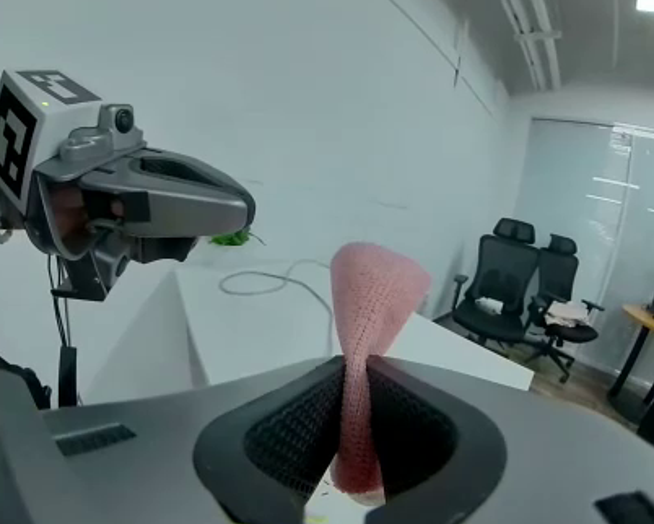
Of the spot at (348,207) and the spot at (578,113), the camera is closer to the spot at (348,207).
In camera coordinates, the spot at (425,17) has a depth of 0.98 meters.
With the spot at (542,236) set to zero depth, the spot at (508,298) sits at -0.28 meters.
